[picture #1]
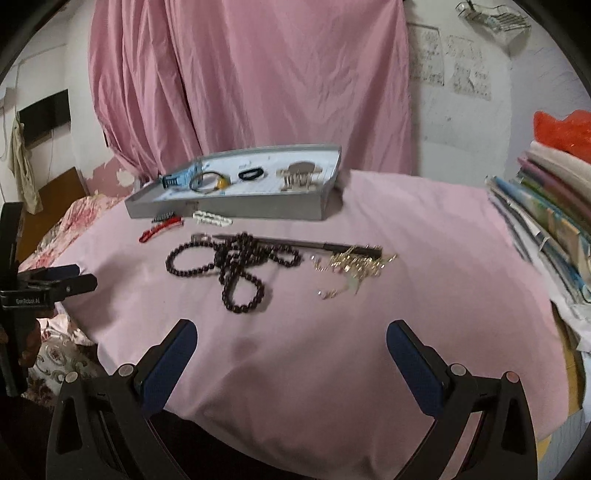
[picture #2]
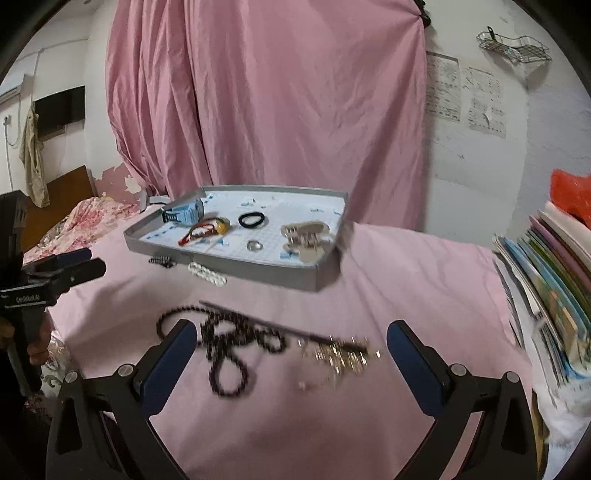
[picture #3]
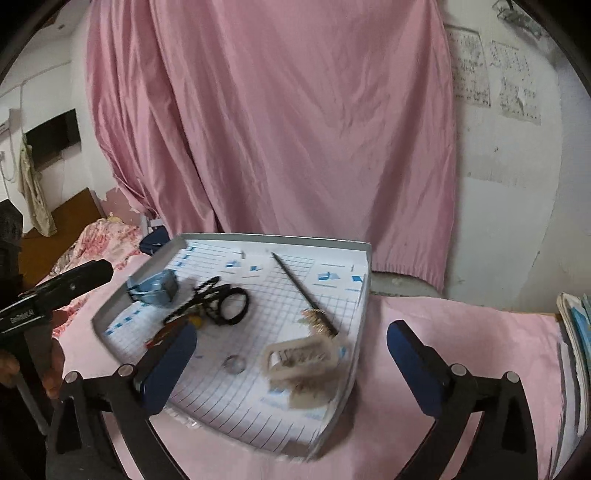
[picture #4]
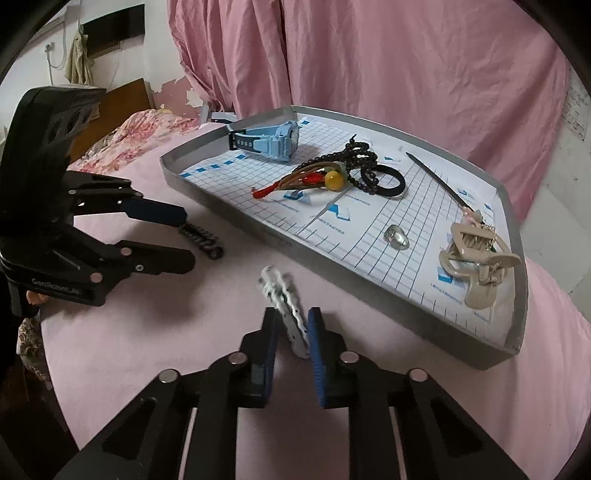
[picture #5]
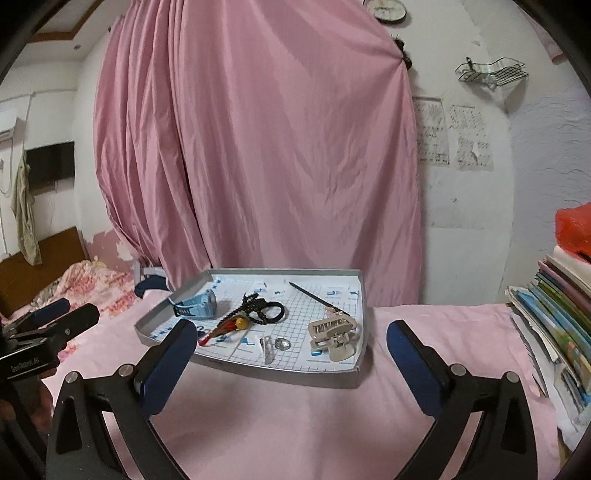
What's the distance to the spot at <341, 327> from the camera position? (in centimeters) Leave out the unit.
26.5
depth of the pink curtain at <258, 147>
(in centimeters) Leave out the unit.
81.9
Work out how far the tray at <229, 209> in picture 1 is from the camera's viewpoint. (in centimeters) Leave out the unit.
26.0
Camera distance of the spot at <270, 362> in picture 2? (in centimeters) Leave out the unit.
17.1
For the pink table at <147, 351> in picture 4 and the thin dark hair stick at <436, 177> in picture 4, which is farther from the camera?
thin dark hair stick
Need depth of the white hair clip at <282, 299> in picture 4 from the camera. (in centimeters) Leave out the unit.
13.3
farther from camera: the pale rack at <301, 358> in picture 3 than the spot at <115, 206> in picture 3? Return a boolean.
False
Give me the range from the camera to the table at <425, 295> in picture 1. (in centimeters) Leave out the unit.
14.6
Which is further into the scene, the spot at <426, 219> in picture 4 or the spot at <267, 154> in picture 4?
spot at <267, 154> in picture 4
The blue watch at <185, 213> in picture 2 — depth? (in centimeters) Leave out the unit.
36.4
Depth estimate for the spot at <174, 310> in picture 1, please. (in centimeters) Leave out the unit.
16.0
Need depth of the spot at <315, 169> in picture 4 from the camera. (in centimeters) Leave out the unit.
18.9
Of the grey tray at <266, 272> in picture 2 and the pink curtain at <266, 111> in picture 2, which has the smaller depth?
grey tray
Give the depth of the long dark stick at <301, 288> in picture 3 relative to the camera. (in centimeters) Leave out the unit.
26.6
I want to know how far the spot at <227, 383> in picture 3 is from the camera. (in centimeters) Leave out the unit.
18.3
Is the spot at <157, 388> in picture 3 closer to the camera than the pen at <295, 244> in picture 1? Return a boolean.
True
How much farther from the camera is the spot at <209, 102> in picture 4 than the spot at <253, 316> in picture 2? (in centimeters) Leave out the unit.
66.7
